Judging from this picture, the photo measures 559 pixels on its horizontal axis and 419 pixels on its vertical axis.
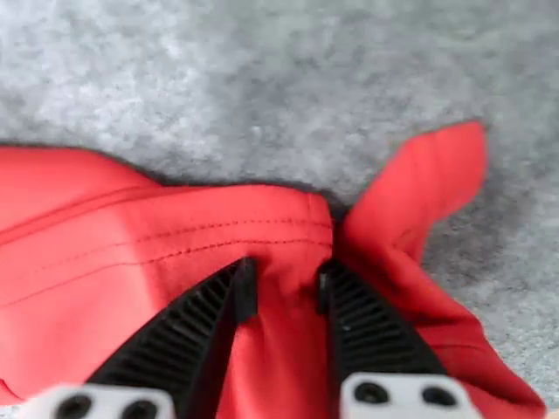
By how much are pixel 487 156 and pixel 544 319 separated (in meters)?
0.085

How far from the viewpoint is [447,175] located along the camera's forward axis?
4.62 inches

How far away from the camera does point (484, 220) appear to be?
135 millimetres

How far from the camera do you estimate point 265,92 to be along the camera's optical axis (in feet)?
0.365

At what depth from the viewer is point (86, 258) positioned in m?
0.127

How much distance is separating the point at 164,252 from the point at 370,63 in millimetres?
82

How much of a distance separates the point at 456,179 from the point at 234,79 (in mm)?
71

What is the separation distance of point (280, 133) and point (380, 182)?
3.4cm

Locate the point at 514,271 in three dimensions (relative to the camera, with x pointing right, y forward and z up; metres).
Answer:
(0.091, 0.148, -0.025)

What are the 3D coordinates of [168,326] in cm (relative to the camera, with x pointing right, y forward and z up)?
(-2.5, 9.7, -3.0)

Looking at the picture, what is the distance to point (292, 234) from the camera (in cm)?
12.6

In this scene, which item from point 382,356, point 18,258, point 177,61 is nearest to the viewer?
point 382,356

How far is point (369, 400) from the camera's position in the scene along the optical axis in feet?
0.245

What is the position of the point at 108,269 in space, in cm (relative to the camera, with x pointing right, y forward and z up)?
(-5.1, 12.7, -2.0)

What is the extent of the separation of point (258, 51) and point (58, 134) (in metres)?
0.065

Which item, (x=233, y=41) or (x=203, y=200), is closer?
(x=233, y=41)

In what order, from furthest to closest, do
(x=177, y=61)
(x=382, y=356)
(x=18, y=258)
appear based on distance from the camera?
(x=18, y=258) → (x=177, y=61) → (x=382, y=356)

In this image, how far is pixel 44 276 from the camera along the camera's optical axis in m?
0.130

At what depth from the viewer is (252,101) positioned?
0.113 metres

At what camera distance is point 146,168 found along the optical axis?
0.405 ft

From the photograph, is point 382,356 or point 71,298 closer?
point 382,356

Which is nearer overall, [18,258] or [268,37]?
[268,37]

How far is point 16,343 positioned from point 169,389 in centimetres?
9.2
